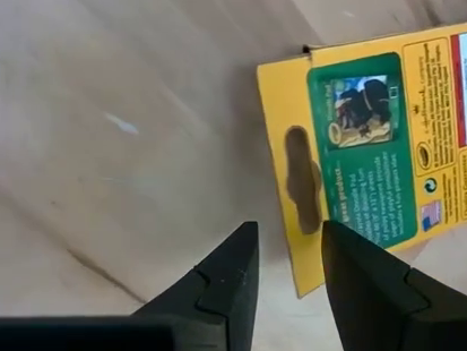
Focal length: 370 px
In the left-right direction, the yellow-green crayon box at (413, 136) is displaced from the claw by 3.8 cm to the right.
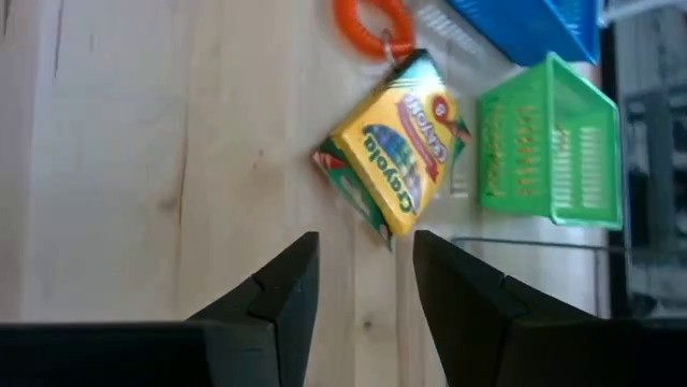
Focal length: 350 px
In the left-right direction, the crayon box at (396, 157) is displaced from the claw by 2.0 cm to the right.
